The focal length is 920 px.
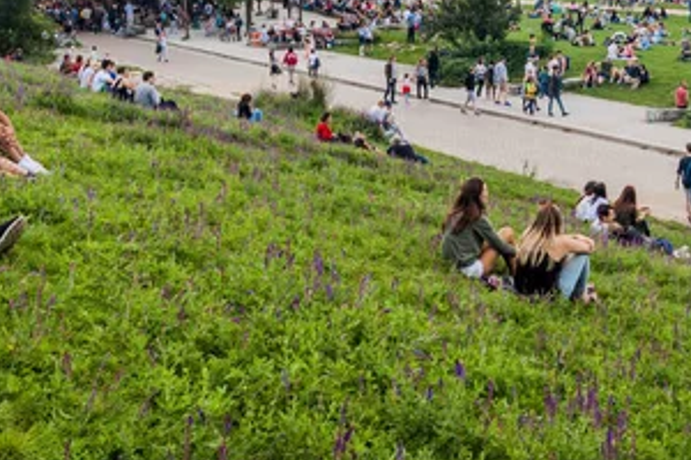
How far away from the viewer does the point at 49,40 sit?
30.3 meters

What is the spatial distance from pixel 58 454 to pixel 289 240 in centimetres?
354

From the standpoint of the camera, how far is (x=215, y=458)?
428 centimetres

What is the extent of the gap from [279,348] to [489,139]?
63.1ft

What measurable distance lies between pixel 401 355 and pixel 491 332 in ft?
3.03

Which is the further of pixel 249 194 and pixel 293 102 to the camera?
pixel 293 102

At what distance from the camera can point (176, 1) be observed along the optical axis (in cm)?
5626

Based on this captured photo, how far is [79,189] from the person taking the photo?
7.61m

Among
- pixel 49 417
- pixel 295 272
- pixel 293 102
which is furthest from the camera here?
pixel 293 102

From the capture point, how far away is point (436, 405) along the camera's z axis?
498 centimetres

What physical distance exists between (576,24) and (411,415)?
1764 inches

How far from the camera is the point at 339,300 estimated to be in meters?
6.16

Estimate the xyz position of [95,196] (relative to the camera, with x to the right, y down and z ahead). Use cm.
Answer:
(-200, -28, 756)

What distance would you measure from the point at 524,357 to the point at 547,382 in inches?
10.7

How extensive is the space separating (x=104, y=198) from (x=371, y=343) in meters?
3.07

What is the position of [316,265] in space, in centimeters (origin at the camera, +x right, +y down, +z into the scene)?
(-20, 25, 671)

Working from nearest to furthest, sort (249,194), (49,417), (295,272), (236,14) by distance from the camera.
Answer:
(49,417) → (295,272) → (249,194) → (236,14)

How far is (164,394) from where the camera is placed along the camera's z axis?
4642mm

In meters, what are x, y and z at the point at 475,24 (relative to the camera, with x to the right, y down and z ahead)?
(4.95, -7.84, 34.24)

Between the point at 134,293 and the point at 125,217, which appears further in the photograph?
the point at 125,217

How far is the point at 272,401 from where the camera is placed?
476 centimetres

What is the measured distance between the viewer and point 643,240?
1191 centimetres

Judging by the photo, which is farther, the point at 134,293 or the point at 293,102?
the point at 293,102
